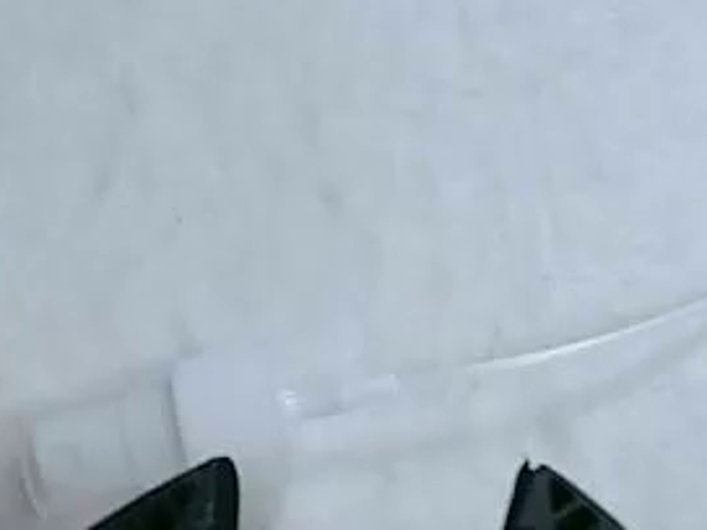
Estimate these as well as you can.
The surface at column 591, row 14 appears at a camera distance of twenty-six centimetres.
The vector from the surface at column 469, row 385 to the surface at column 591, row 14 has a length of ten centimetres.
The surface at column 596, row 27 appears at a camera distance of twenty-six centimetres.
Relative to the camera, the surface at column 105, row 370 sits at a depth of twenty-one centimetres.
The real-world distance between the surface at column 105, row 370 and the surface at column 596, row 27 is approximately thirteen centimetres.
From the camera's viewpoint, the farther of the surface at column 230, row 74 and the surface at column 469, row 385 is the surface at column 230, row 74.
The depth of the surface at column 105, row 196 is twenty-three centimetres.
